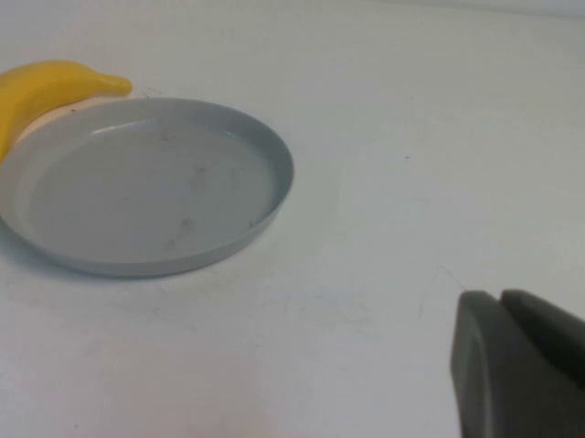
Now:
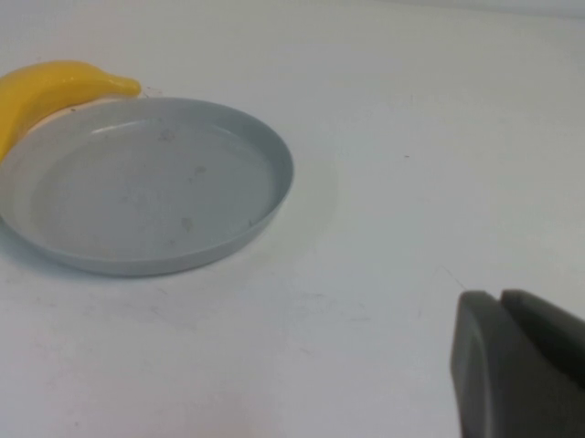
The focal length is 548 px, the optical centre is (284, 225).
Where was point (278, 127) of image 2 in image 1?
[278, 128]
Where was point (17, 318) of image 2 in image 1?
[16, 319]
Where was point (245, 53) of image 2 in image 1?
[245, 54]
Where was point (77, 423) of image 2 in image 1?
[76, 425]
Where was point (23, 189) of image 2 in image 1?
[22, 189]
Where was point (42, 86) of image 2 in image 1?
[42, 86]
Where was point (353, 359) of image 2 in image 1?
[353, 360]
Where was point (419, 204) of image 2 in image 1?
[419, 206]
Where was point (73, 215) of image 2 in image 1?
[73, 216]
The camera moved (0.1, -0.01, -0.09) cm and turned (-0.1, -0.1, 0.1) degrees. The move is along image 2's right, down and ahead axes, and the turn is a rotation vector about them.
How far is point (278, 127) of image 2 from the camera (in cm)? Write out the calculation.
In image 1: (278, 128)
Lens distortion: small
Corrected for the turn = (278, 128) rotated by (0.1, 0.1, -0.1) degrees = (279, 127)
Shift in x = 279 − 278 = 1 px, too small to triangulate
Depth by eye ≈ 43.1 cm
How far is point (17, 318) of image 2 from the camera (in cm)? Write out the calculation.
In image 1: (16, 319)
Lens distortion: small
Corrected for the turn = (16, 319) rotated by (0.1, 0.1, -0.1) degrees = (17, 318)
Shift in x = 17 − 17 = 0 px, too small to triangulate
Depth by eye ≈ 27.3 cm
